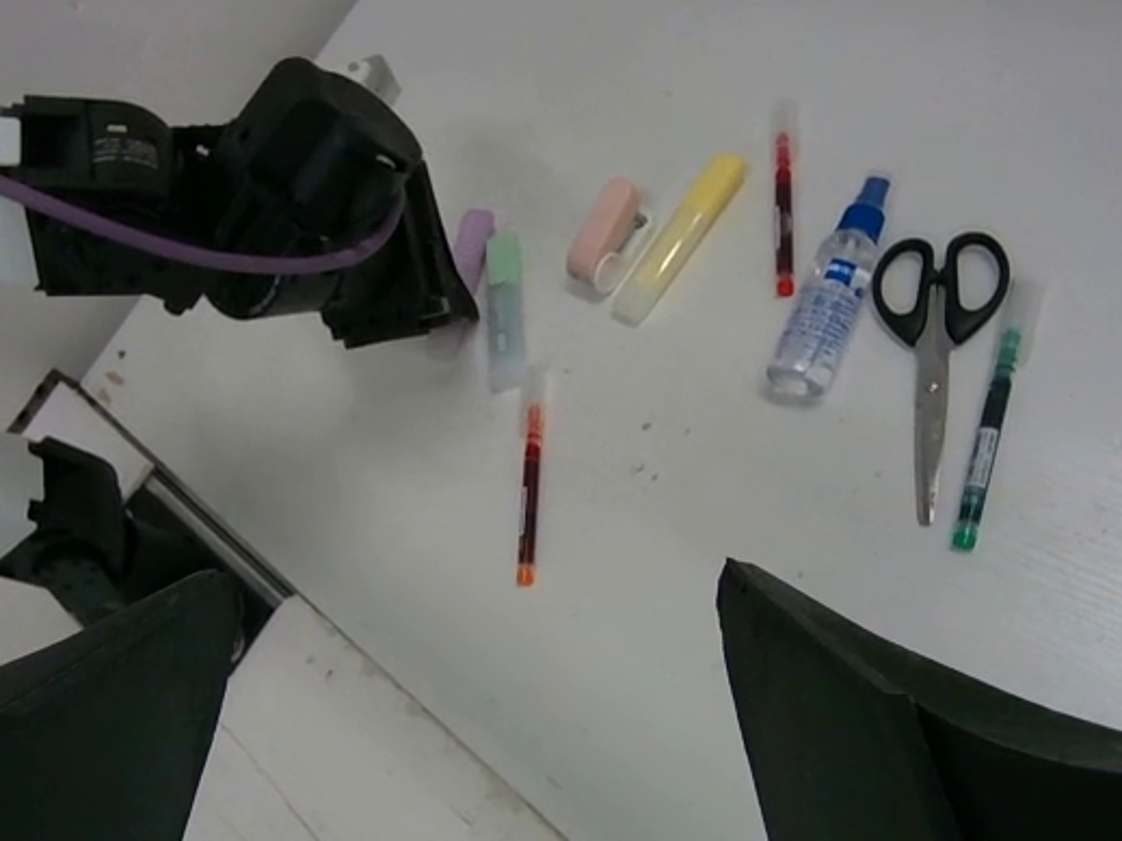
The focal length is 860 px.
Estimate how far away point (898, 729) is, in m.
0.082
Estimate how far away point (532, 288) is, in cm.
57.2
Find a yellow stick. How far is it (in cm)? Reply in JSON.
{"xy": [682, 236], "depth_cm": 51.6}
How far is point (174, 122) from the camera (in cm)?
78.5
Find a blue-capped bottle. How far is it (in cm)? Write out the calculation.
Position in the image: (826, 297)
Opposite edges: (790, 398), (882, 179)
Span in the image = √((882 - 790)² + (398 - 179)²) = 238 px
Physical span ≈ 13.0 cm
Distance from the camera = focal length × physical span / span in the image = 860 × 13.0 / 238 = 47.0 cm
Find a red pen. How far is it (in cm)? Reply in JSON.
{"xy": [530, 481], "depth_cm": 51.4}
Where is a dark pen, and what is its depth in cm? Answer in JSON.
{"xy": [982, 448], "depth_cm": 39.7}
